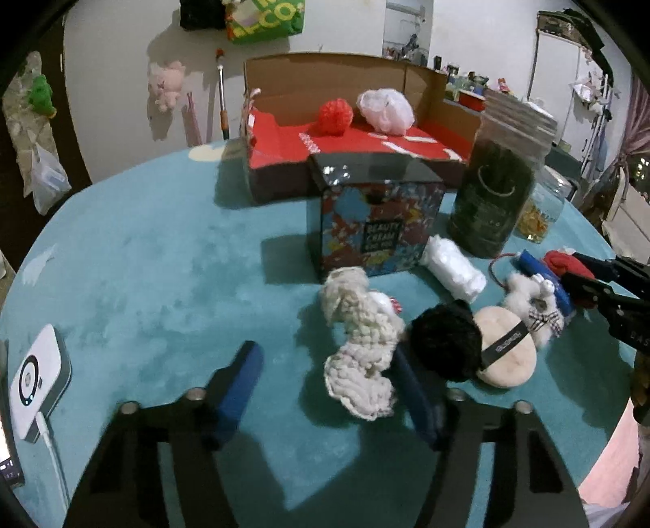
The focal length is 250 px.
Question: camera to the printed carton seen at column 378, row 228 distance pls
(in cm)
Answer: 12.4

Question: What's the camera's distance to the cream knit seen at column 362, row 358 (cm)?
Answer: 9.4

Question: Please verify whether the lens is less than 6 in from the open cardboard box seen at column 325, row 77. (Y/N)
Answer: N

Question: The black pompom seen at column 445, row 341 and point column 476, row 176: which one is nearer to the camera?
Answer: black pompom seen at column 445, row 341

